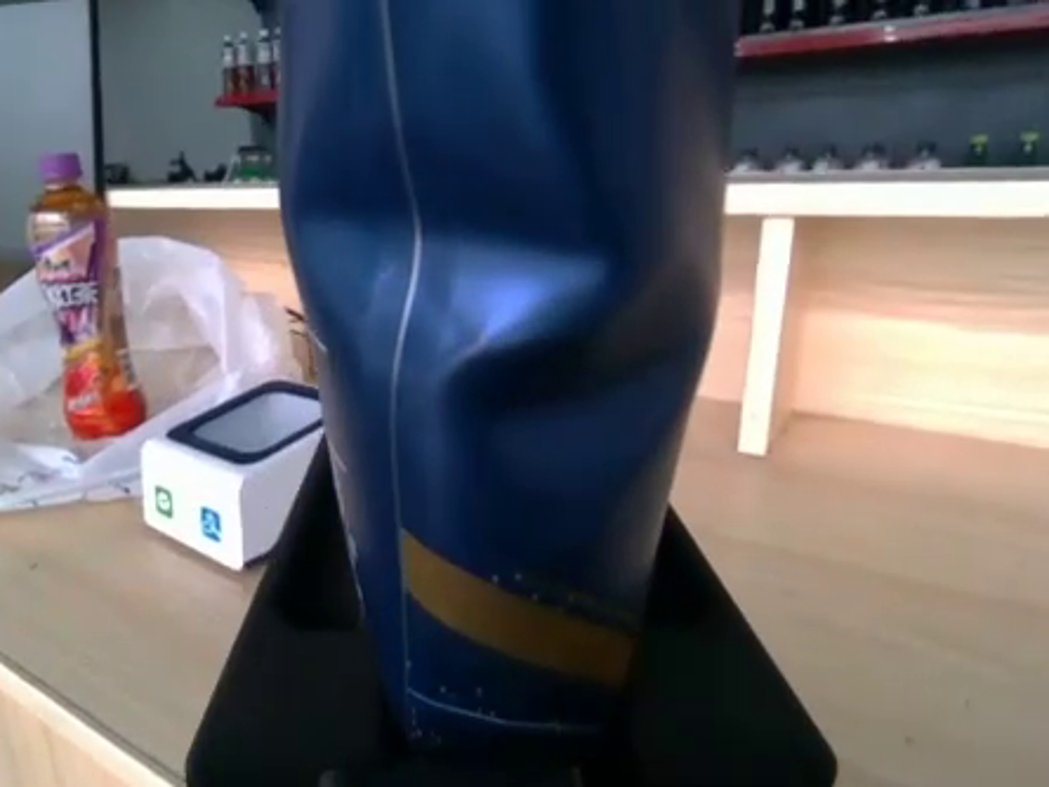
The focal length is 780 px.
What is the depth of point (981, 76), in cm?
139.2
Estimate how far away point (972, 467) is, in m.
0.454
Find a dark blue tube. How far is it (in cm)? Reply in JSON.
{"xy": [503, 128], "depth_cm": 4.5}
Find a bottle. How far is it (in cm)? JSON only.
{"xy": [69, 234], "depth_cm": 56.9}
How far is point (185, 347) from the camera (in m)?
0.700
